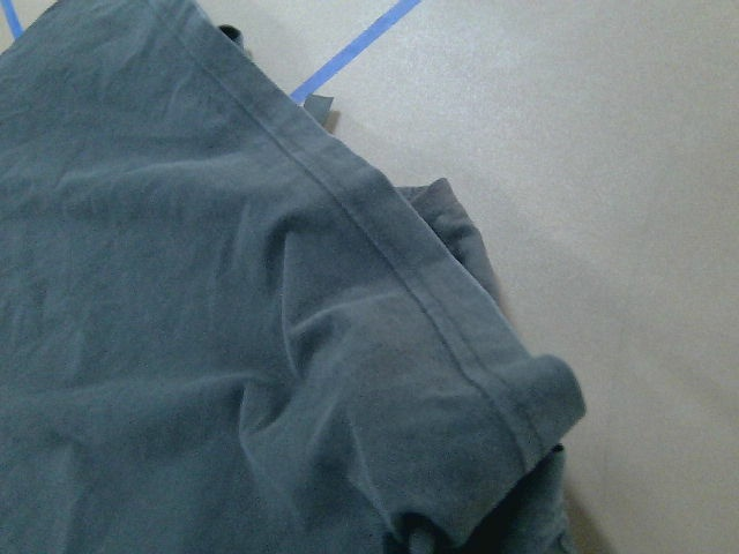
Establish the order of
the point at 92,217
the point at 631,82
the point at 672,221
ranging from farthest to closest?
the point at 92,217 → the point at 631,82 → the point at 672,221

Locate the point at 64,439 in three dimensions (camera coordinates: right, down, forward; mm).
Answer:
(-156, 83, 271)

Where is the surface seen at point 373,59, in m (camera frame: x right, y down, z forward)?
(0.001, -0.117, 0.288)

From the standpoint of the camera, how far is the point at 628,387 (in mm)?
201

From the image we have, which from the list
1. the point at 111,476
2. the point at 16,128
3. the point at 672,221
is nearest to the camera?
the point at 672,221

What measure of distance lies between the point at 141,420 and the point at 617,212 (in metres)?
0.232

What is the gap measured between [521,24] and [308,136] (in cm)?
11.8

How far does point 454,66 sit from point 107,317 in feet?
0.732

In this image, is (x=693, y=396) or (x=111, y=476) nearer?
(x=693, y=396)

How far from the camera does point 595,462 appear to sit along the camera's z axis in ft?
0.647

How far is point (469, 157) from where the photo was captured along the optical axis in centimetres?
25.1

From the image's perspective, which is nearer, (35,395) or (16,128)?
(35,395)

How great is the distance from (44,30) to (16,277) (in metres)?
0.210

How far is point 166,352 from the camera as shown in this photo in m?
0.263

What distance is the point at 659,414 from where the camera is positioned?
19.5 centimetres

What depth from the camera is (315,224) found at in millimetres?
243

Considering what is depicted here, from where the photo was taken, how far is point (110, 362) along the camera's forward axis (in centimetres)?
27.5

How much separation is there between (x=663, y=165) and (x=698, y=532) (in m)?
0.139

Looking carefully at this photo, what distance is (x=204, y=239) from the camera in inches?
10.74

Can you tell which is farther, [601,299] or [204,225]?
[204,225]

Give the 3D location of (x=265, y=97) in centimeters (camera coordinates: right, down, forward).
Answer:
(-5.8, -9.7, 29.2)

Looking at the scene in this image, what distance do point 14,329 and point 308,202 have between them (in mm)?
200

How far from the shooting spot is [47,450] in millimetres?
274
